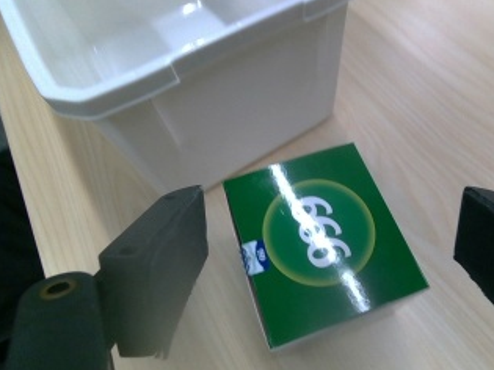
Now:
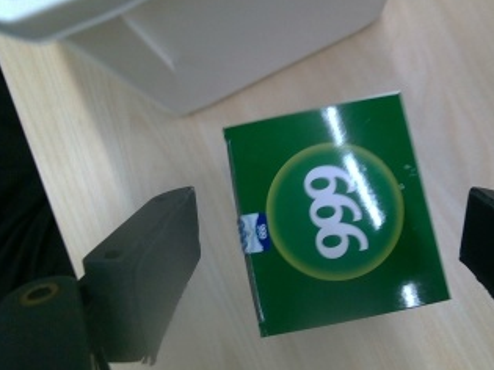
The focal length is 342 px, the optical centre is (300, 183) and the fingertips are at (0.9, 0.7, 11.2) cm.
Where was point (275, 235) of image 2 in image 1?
[272, 256]
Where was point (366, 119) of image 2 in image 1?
[334, 162]
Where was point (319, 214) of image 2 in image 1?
[306, 233]
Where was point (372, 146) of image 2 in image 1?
[342, 180]
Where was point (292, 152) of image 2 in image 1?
[279, 191]
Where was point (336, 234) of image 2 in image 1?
[323, 247]
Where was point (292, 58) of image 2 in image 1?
[270, 147]
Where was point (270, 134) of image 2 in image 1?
[260, 180]
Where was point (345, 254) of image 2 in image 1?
[333, 262]
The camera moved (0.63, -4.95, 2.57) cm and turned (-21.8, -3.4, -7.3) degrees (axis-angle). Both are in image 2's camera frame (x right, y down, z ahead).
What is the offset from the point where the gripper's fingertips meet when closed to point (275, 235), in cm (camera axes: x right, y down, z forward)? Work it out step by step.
Same point in image 1: (272, 256)
Lens distortion: small
Without the rotation = (272, 256) rotated by (21.8, 3.4, 7.3) degrees = (292, 122)
Shift in y = 122 - 235 = -113 px
Pixels from centre = 122 - 183 = -61 px
Depth = (focal length * move down - pixels from centre * move ahead) / shift = (342 * (-4.95) - (-61) * 2.57) / (-113) = (-1692.9 - (-156.77)) / (-113) = -1536.13 / (-113) = 13.6 cm
Right of the camera = (x - centre x) * depth / focal length = (275 - 300) * 13.6 / 342 = -1.0 cm
Down from the camera = (y - centre y) * depth / focal length = (235 - 183) * 13.6 / 342 = 2.1 cm
Offset = (right, down, depth) - fingertips = (-1.0, 2.1, 13.6) - (0.9, 0.7, 11.2) = (-1.9, 1.4, 2.4) cm
Would closing now pinch that exact spot? no
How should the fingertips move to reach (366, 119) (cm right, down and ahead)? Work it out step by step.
Same point in image 1: (334, 162)
Lens distortion: small
Without the rotation = (334, 162) rotated by (21.8, 3.4, 7.3) degrees = (371, 27)
Shift in y = 27 - 119 = -92 px
Pixels from centre = 27 - 183 = -156 px
Depth = (focal length * move down - pixels from centre * move ahead) / shift = (342 * (-4.95) - (-156) * 2.57) / (-92) = (-1692.9 - (-400.92)) / (-92) = -1291.98 / (-92) = 14.0 cm
Right of the camera = (x - centre x) * depth / focal length = (366 - 300) * 14.0 / 342 = 2.7 cm
Down from the camera = (y - centre y) * depth / focal length = (119 - 183) * 14.0 / 342 = -2.6 cm
Offset = (right, down, depth) - fingertips = (2.7, -2.6, 14.0) - (0.9, 0.7, 11.2) = (1.8, -3.3, 2.8) cm
Would closing now pinch that exact spot? no
